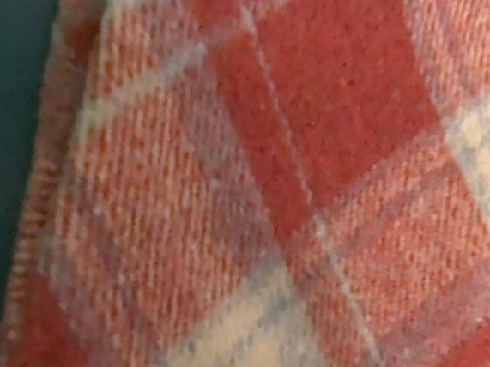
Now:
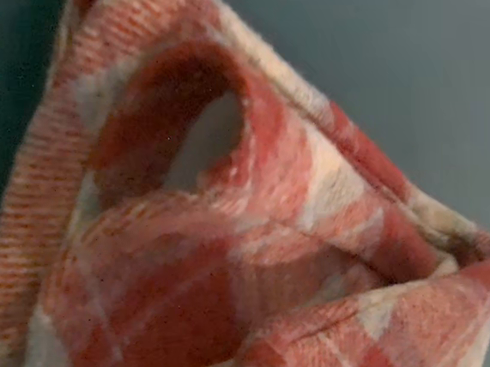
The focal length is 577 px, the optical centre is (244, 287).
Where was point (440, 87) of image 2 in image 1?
out of view
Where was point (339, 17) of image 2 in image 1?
out of view
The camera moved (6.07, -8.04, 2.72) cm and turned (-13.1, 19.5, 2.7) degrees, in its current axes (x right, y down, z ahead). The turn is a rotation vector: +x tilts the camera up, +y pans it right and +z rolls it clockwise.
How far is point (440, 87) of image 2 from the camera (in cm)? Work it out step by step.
In image 1: out of view, so can't triangulate
Estimated depth ≈ 24.5 cm
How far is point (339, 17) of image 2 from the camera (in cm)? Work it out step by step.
In image 1: out of view, so can't triangulate
Estimated depth ≈ 18.7 cm
